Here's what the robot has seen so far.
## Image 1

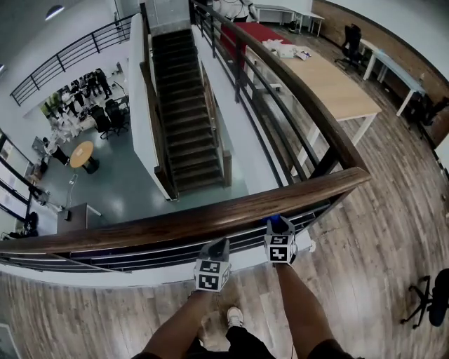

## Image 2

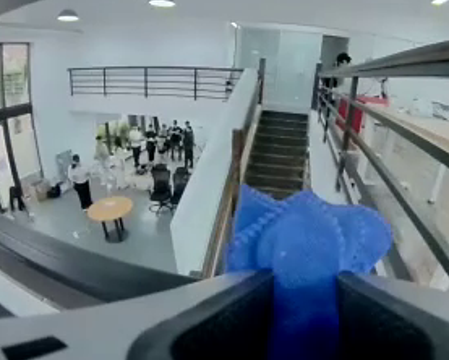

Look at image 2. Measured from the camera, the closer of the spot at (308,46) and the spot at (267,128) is the spot at (267,128).
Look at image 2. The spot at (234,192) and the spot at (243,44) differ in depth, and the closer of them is the spot at (234,192).
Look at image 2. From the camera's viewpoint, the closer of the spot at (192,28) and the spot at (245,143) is the spot at (245,143).
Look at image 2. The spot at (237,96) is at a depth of 4.20 m.
